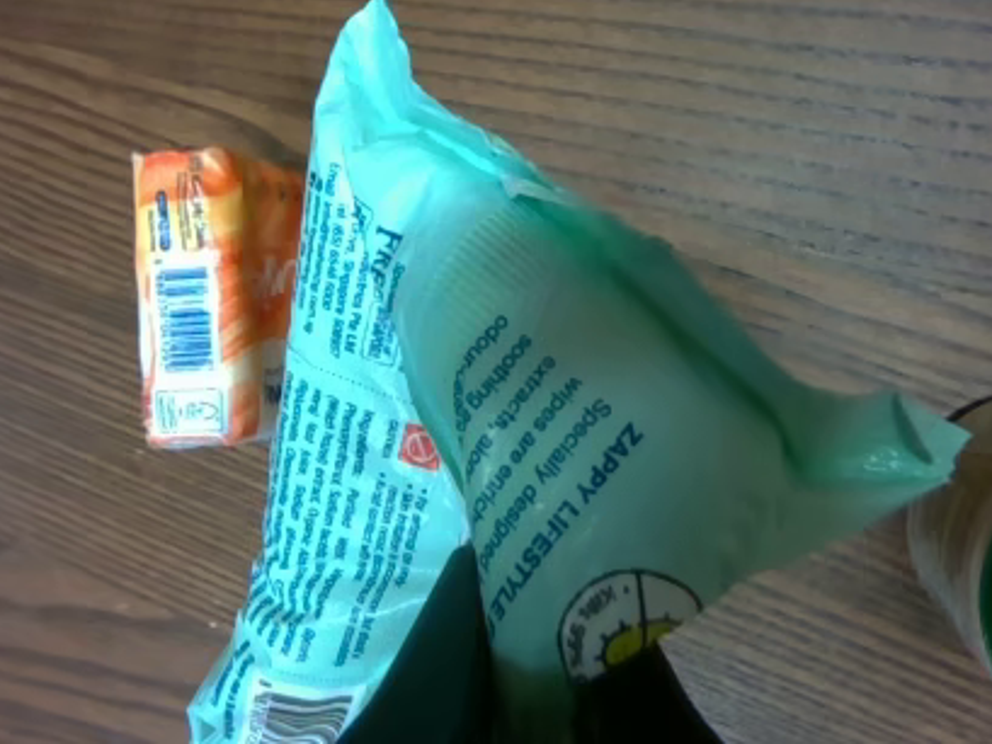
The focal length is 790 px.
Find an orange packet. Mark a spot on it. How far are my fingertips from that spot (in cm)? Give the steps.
Where the fingertips would meet: at (544, 592), depth: about 9.5 cm
Orange packet: at (217, 199), depth: about 19.4 cm
Ahead = object depth - fingertip depth = 19.4 - 9.5 = 9.9 cm
Right of the fingertips: about -8.1 cm
Down from the fingertips: about -6.1 cm
Distance = sqrt(ahead^2 + right^2 + down^2) = sqrt(9.9^2 + (-8.1)^2 + (-6.1)^2) = 14.2 cm
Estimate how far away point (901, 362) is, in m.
0.21
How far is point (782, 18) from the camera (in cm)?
21.4
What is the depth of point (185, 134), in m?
0.25
